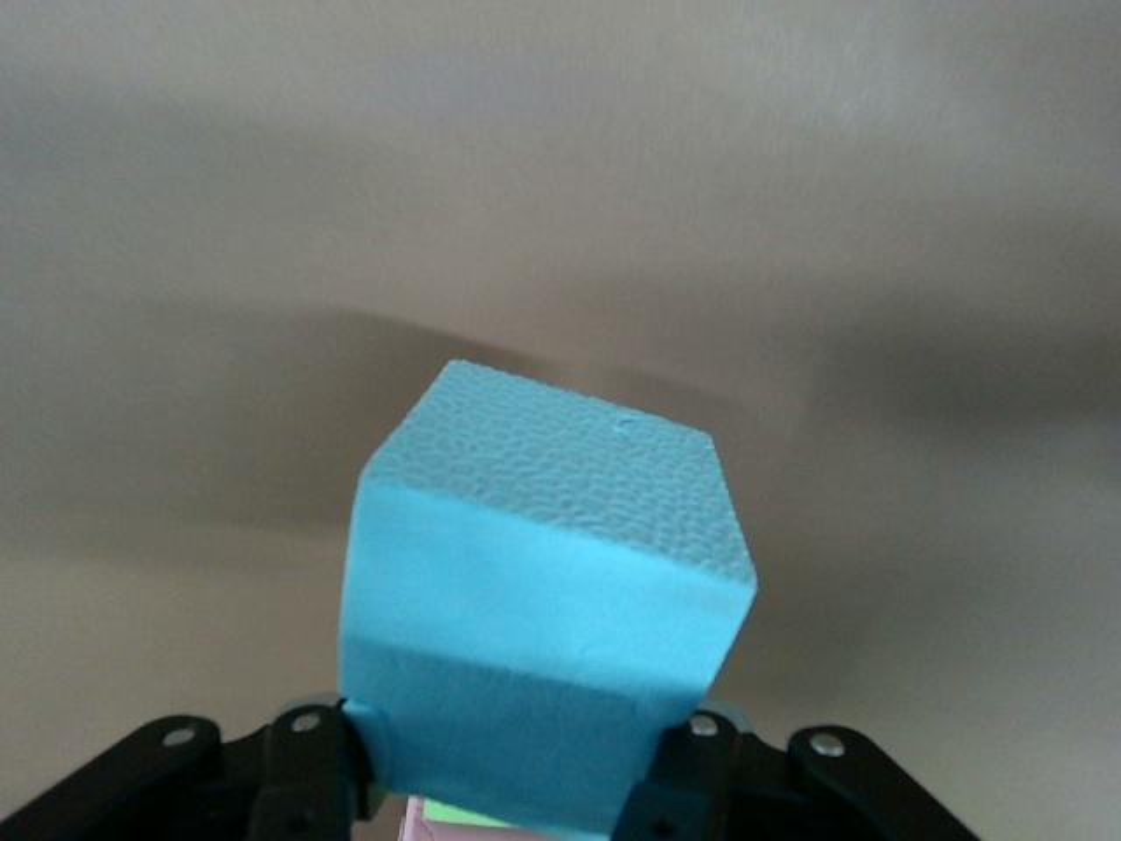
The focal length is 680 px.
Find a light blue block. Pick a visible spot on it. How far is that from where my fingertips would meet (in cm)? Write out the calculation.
Where the fingertips would meet: pixel (523, 684), depth ≈ 16.4 cm
Light blue block: pixel (550, 586), depth ≈ 9.7 cm
Forward = object depth - fingertip depth = 9.7 - 16.4 = -6.7 cm
Right of the fingertips ≈ 0.8 cm
Down from the fingertips ≈ -4.0 cm
Distance = sqrt(forward^2 + right^2 + down^2) = sqrt((-6.7)^2 + 0.8^2 + (-4.0)^2) = 7.8 cm
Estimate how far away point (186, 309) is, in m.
0.202
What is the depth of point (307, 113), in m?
0.183
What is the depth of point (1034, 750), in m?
0.310
